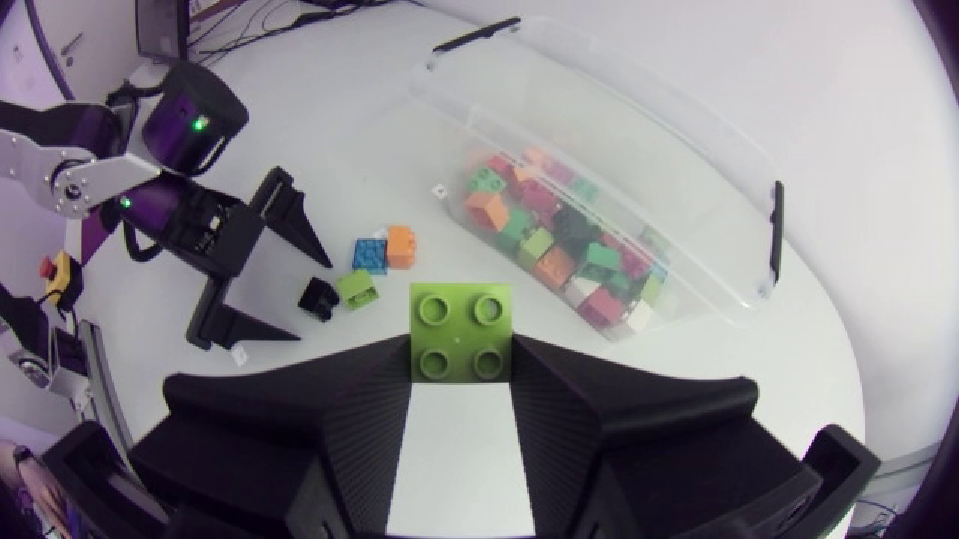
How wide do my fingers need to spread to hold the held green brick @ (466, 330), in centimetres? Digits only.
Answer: 3.0
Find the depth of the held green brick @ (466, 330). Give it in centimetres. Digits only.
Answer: 9.5
